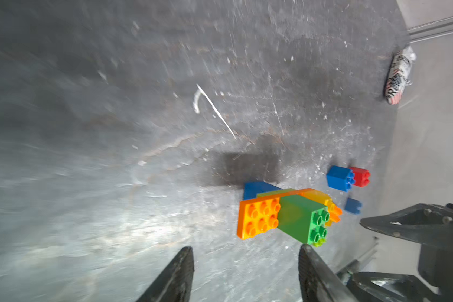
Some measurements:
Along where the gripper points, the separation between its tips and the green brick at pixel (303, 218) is 64 millimeters.
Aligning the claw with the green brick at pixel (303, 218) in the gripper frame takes 54 millimeters right and 37 millimeters down.
